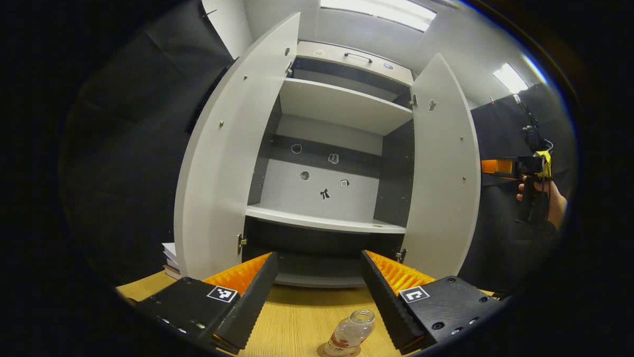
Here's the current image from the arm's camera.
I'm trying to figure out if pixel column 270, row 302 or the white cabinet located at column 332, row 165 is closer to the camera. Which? pixel column 270, row 302
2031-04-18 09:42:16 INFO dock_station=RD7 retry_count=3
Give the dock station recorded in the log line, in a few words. RD7
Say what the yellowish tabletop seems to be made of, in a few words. Light wood
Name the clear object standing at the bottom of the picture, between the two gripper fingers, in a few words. A clear jar
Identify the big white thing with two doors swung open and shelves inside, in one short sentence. It is an open cabinet.
